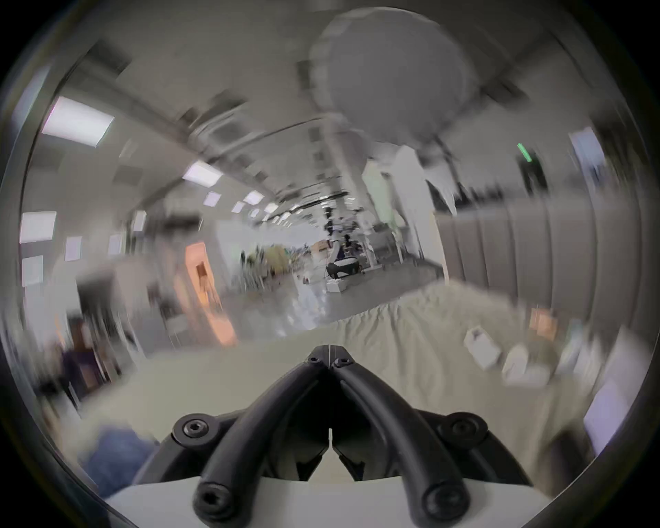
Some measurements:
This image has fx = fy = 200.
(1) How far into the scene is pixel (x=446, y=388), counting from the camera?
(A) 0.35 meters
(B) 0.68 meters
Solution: (A) 0.35 meters
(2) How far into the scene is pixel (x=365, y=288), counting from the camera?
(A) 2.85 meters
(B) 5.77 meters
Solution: (A) 2.85 meters
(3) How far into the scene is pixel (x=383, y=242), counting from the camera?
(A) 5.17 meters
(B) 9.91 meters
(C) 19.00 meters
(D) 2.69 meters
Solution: (A) 5.17 meters
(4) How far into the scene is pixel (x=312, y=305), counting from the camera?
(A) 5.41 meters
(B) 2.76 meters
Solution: (B) 2.76 meters
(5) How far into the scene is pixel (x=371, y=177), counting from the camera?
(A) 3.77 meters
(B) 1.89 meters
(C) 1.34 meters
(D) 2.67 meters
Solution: (A) 3.77 meters
